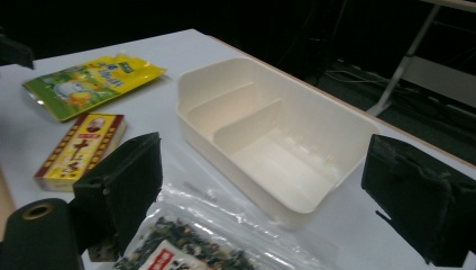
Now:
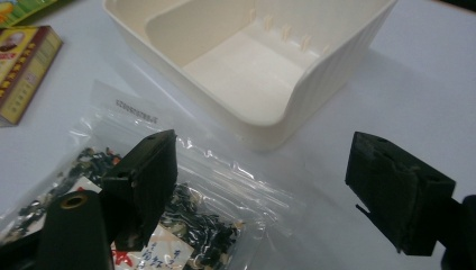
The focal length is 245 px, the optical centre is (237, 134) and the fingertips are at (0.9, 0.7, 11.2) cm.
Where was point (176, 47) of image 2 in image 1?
[228, 145]
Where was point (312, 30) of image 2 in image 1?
[320, 143]
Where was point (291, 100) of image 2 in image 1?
[323, 198]
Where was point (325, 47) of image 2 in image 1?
[327, 156]
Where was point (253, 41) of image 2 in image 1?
[274, 144]
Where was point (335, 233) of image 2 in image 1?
out of view
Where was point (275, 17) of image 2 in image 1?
[292, 129]
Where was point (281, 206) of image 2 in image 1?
out of view
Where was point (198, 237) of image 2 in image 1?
out of view
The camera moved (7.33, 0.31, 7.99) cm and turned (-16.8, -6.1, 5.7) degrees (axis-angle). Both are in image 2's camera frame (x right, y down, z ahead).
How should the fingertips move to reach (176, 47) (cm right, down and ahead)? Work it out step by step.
Same point in image 1: (228, 145)
Lens distortion: small
With the camera's turn undone = (228, 145) rotated by (16.8, 6.1, -5.7) degrees = (252, 71)
Disparity in x = 252 - 176 = 76 px
Pixels from centre = 252 - 237 = 15 px
Depth = (focal length × move right - pixels from centre × move ahead) / disparity = (245 × 7.33 - 15 × 7.99) / 76 = (1795.85 - 119.85) / 76 = 1676 / 76 = 22.1 cm
Right of the camera = (x - centre x) × depth / focal length = (176 - 237) × 22.1 / 245 = -5.5 cm
Down from the camera = (y - centre y) × depth / focal length = (47 - 134) × 22.1 / 245 = -7.8 cm
Offset = (right, down, depth) - fingertips = (-5.5, -7.8, 22.1) - (0.9, 0.7, 11.2) = (-6.4, -8.5, 10.9) cm
Between the fingers? no
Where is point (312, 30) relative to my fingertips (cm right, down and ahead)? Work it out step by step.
Same point in image 1: (320, 143)
Lens distortion: small
With the camera's turn undone = (320, 143) rotated by (16.8, 6.1, -5.7) degrees = (351, 58)
Disparity in x = 351 - 312 = 39 px
Pixels from centre = 351 - 237 = 114 px
Depth = (focal length × move right - pixels from centre × move ahead) / disparity = (245 × 7.33 - 114 × 7.99) / 39 = (1795.85 - 910.86) / 39 = 884.99 / 39 = 22.7 cm
Right of the camera = (x - centre x) × depth / focal length = (312 - 237) × 22.7 / 245 = 6.9 cm
Down from the camera = (y - centre y) × depth / focal length = (30 - 134) × 22.7 / 245 = -9.6 cm
Offset = (right, down, depth) - fingertips = (6.9, -9.6, 22.7) - (0.9, 0.7, 11.2) = (6.0, -10.3, 11.5) cm
Between the fingers? no
